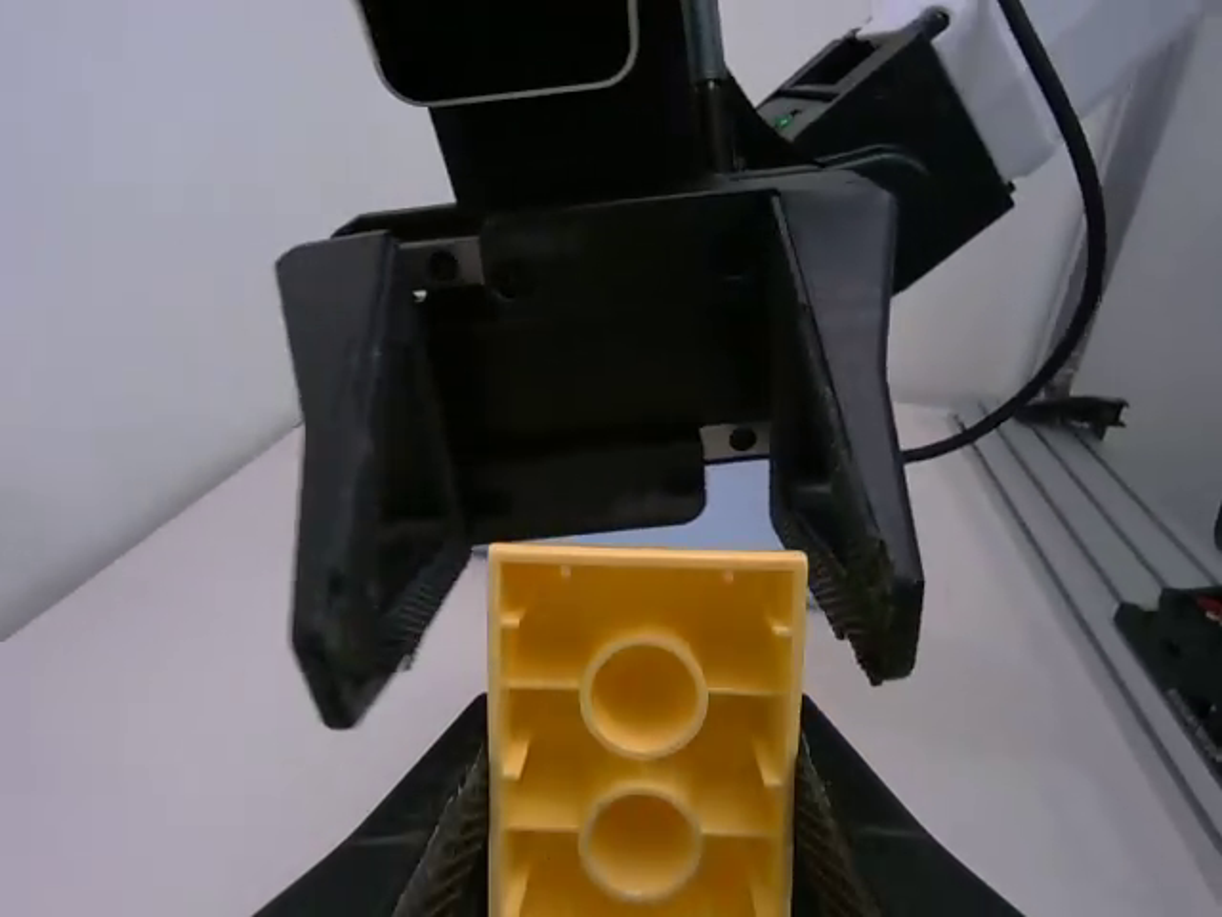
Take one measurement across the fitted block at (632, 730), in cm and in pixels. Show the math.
Actual size ~ 3.2 cm
Edges: (489, 730), (797, 730)
Apparent size = 797 - 489 = 308 px
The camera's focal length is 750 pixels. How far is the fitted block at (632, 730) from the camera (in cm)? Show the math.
Distance = focal length * actual size / apparent size = 750 * 3.2 / 308 = 7.8 cm
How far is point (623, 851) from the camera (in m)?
0.077
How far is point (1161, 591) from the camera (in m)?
0.518
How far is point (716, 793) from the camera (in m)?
0.079
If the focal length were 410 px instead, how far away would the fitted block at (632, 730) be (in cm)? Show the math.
Distance = focal length * actual size / apparent size = 410 * 3.2 / 308 = 4.3 cm
